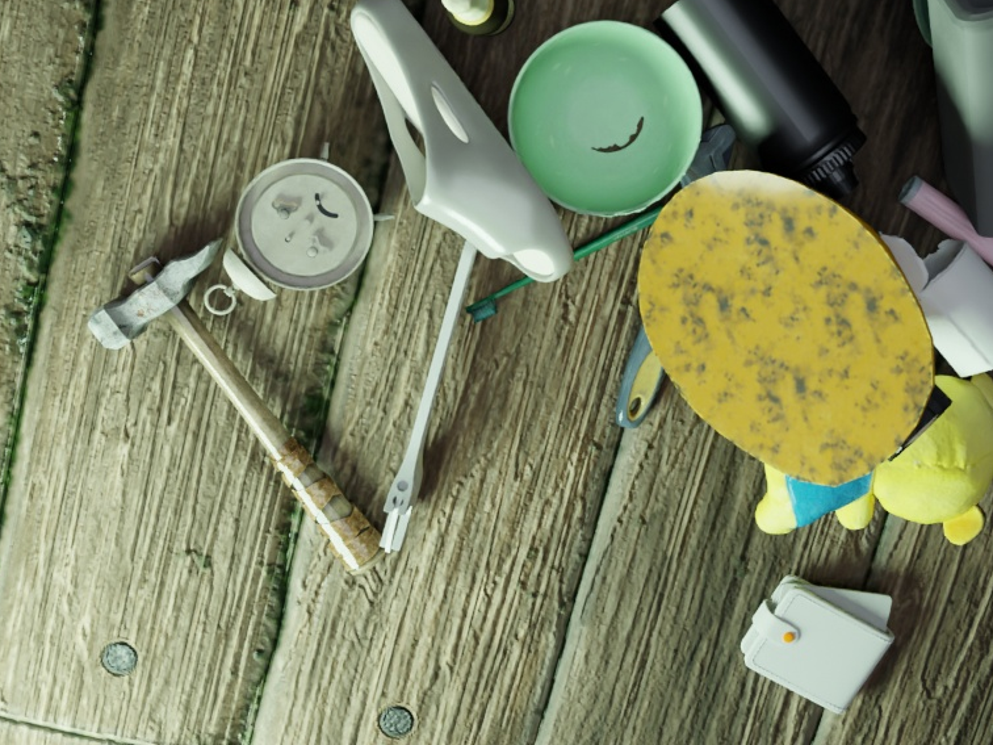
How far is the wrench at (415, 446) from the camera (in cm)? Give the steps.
Opposite edges: (468, 242), (385, 553)
True size across the view ≈ 26.9 cm
Apparent size = √((468 - 385)² + (553 - 242)²) = 322 px
Focal length ≈ 1210 px
Distance from the camera = focal length × true size / apparent size = 1210 × 26.9 / 322 = 101.1 cm
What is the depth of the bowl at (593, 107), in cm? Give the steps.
Opposite edges: (607, 20), (607, 217)
True size across the view ≈ 15.7 cm
Apparent size = 217 - 20 = 197 px
Distance from the camera = focal length × true size / apparent size = 1210 × 15.7 / 197 = 96.4 cm
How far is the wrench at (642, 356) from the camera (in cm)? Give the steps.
Opposite edges: (720, 123), (628, 427)
True size across the view ≈ 26.7 cm
Apparent size = √((720 - 628)² + (427 - 123)²) = 318 px
Distance from the camera = focal length × true size / apparent size = 1210 × 26.7 / 318 = 101.6 cm
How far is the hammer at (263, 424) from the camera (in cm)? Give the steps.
Opposite edges: (138, 263), (371, 563)
True size across the view ≈ 32.0 cm
Apparent size = √((371 - 138)² + (563 - 263)²) = 380 px
Distance from the camera = focal length × true size / apparent size = 1210 × 32.0 / 380 = 101.9 cm
